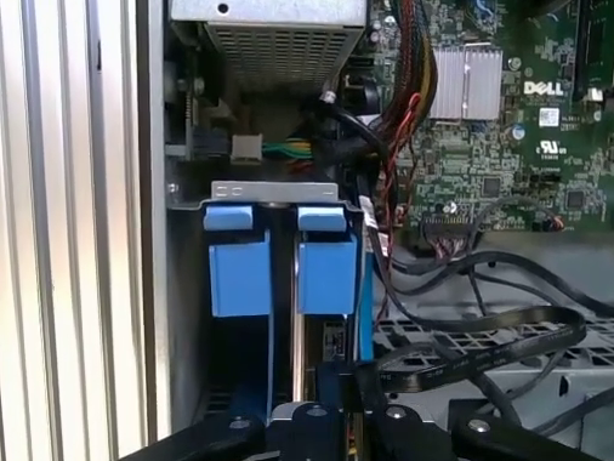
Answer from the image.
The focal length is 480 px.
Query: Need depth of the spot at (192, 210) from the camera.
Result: 0.170 m
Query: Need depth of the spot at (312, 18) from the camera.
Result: 0.153 m
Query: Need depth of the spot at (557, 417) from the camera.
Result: 0.246 m
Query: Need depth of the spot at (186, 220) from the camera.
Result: 0.172 m
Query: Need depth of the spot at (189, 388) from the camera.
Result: 0.214 m
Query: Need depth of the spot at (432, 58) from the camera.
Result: 0.237 m
